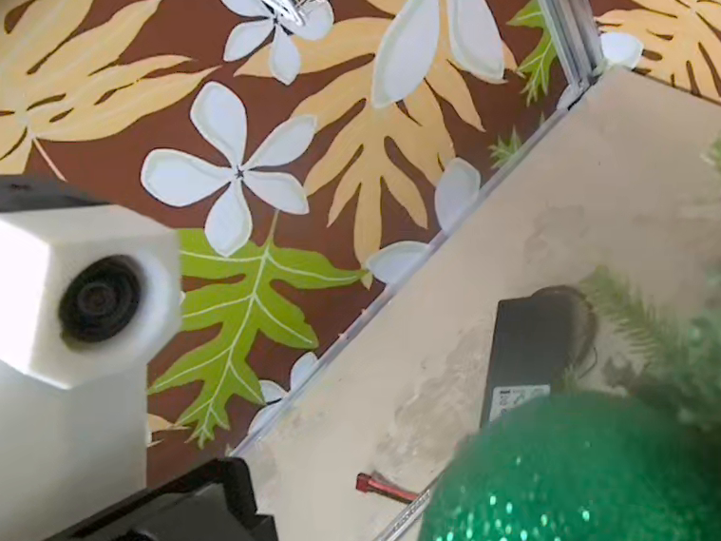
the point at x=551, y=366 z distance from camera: 500 mm
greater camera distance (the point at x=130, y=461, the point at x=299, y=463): the point at x=299, y=463
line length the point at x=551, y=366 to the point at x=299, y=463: 263 mm
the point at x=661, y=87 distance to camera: 624 mm
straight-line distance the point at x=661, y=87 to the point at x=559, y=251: 209 mm
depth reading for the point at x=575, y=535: 79 mm
